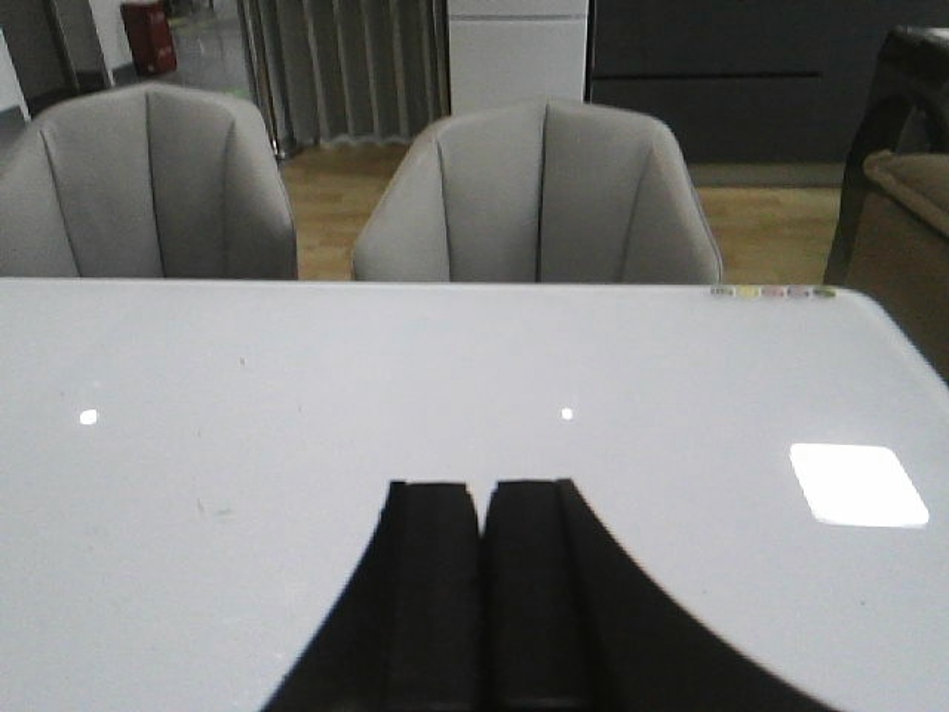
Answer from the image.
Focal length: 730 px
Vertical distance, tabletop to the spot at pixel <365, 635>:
32.7 cm
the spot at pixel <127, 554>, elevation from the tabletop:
0.0 cm
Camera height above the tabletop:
39.6 cm
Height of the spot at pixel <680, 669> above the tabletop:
33.0 cm
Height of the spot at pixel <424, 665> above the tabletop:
32.6 cm
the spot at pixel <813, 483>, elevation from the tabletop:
0.0 cm
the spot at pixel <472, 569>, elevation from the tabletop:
32.2 cm
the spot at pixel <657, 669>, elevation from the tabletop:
33.1 cm
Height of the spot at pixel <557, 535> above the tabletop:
32.0 cm
